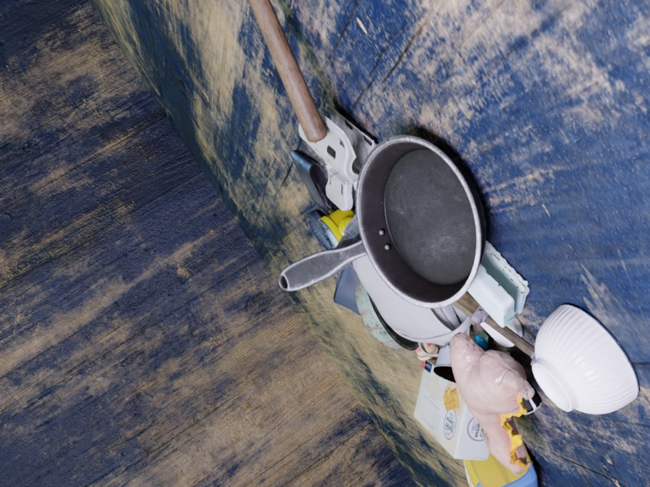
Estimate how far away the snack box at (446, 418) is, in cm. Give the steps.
Edges: (426, 365), (482, 460)
Physical size ≈ 17.4 cm
Apparent size = sqrt((482 - 426)^2 + (460 - 365)^2) = 110 px
Focal length ≈ 770 px
Distance = focal length * physical size / apparent size = 770 * 17.4 / 110 = 121.8 cm
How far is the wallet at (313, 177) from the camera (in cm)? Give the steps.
Edges: (299, 149), (329, 212)
Physical size ≈ 12.3 cm
Apparent size = sqrt((329 - 299)^2 + (212 - 149)^2) = 70 px
Distance = focal length * physical size / apparent size = 770 * 12.3 / 70 = 135.3 cm
